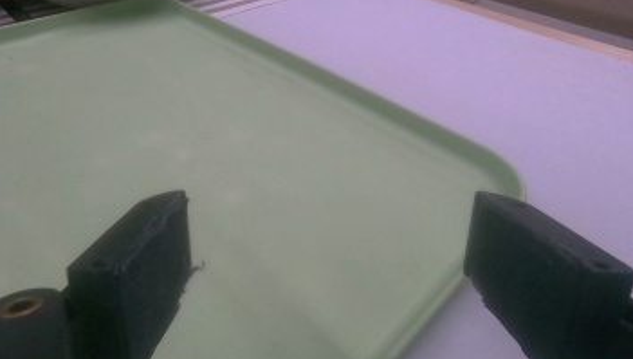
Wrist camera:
Using depth, how far is pixel (614, 275) from pixel (435, 332)? [meters] Roughly is fine.
Answer: 0.11m
Pixel (610, 148) or pixel (78, 239), which one's closer?
Answer: pixel (78, 239)
How far does the camera sit from pixel (91, 338)? [meters] Roughly is fine.
Answer: 0.06m
Give me the depth of pixel (105, 269). [meters] Roughly is fine.
Answer: 0.06m
So how far away from us is pixel (406, 166) in this picture? [meters] Roughly is fine.
Answer: 0.23m
